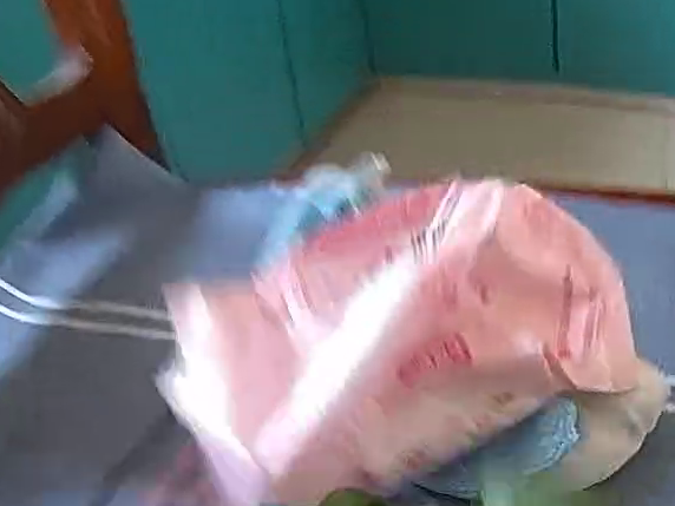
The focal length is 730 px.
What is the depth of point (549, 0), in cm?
133.7
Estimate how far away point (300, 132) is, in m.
1.341
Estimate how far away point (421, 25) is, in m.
1.473
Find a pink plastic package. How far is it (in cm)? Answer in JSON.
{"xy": [444, 311], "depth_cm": 18.4}
